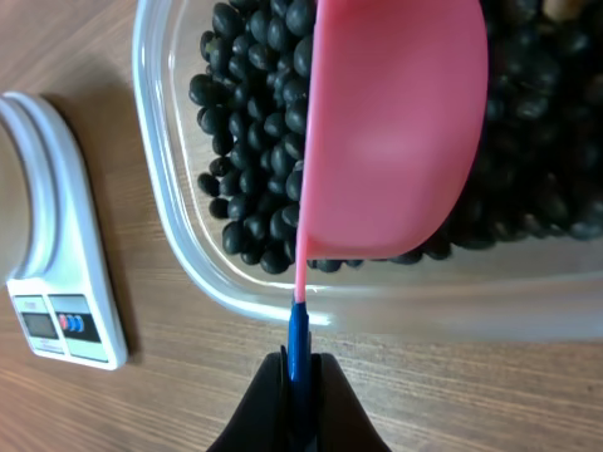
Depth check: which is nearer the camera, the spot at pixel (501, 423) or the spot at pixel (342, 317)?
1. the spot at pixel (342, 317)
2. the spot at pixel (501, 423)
1
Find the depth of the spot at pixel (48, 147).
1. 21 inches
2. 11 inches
2
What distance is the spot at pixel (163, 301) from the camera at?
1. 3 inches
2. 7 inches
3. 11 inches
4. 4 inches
3
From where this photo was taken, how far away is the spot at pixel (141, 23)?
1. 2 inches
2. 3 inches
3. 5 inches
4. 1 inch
3
